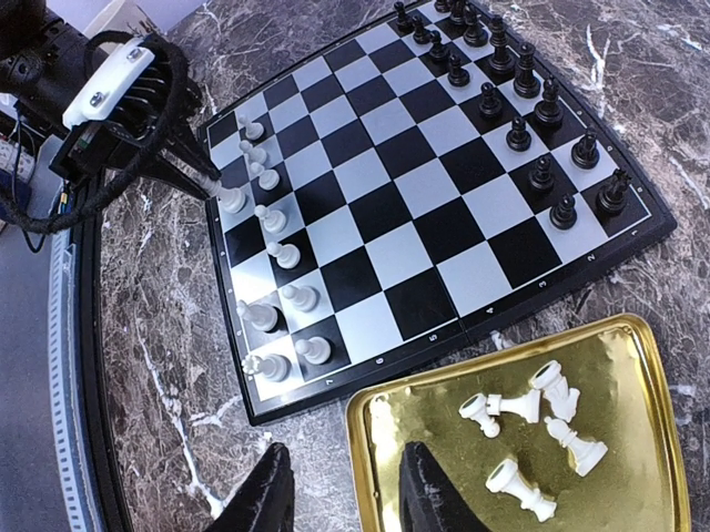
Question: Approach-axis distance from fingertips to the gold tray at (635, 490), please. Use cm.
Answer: The gold tray at (635, 490): 1.1 centimeters.

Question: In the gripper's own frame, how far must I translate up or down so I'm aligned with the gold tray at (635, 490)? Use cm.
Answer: The up/down move of the end effector in its own frame that lines it up with the gold tray at (635, 490) is 7.9 centimeters down.

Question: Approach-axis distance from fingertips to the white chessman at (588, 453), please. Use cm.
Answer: The white chessman at (588, 453): 2.9 centimeters.

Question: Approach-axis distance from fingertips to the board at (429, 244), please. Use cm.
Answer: The board at (429, 244): 13.4 centimeters.

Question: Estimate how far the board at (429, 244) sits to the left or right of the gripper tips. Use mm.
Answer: Just about 47 millimeters to the right.

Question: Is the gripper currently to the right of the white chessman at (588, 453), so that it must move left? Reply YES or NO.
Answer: NO

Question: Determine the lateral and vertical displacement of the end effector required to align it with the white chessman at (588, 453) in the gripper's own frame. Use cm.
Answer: It's 11.8 centimeters to the right and 5.7 centimeters down in the gripper's frame.

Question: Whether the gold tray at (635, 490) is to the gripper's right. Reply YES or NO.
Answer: YES

